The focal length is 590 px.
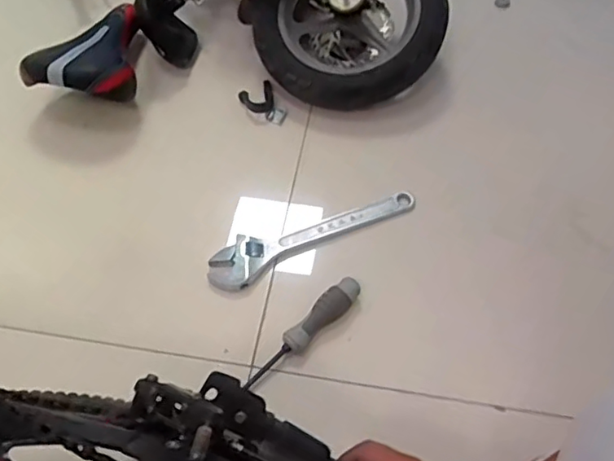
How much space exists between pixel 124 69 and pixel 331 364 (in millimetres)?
527

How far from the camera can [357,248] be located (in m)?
0.783

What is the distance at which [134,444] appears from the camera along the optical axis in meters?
0.386

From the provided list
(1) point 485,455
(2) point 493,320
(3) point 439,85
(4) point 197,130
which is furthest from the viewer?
(3) point 439,85

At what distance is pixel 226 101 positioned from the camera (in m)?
0.941

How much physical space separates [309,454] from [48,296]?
43.5 centimetres

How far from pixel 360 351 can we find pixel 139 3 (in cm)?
63.2

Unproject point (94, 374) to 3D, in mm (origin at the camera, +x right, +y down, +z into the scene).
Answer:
(-252, 170, 696)

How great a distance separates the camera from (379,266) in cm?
78.1

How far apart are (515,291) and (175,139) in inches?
21.60

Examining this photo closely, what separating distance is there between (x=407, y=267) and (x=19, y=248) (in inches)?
20.66

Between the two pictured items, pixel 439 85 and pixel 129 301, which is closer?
pixel 129 301

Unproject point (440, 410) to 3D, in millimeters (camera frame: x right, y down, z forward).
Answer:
(151, 203, 664)

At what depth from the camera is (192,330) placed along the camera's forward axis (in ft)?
2.375

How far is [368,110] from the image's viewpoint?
0.943 metres

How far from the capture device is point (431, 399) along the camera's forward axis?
0.673 meters

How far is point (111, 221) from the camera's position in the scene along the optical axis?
852 mm

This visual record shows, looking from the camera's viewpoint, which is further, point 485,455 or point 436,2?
point 436,2

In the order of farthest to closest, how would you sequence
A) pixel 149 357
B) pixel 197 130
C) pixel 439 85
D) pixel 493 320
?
pixel 439 85 → pixel 197 130 → pixel 493 320 → pixel 149 357

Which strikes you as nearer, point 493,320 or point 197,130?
point 493,320

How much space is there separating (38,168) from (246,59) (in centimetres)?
36.7

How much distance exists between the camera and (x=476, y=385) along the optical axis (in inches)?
27.94

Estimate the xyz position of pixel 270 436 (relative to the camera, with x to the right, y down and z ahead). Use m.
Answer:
(-0.031, 0.174, 0.498)
